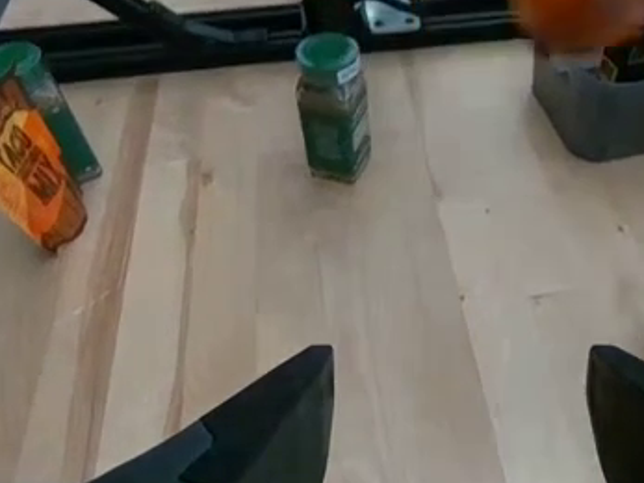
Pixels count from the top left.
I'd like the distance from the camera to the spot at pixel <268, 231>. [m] About 0.469 meters from the camera.
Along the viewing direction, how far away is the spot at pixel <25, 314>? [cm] Maybe 44.4 centimeters.
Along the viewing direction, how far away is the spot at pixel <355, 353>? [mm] It's roughly 391 millimeters from the lens.
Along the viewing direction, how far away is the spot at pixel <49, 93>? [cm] 46.6 centimeters from the camera.
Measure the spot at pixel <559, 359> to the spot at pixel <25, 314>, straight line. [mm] Roughly 365 millimeters in a straight line.
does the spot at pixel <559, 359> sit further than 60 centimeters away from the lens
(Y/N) N
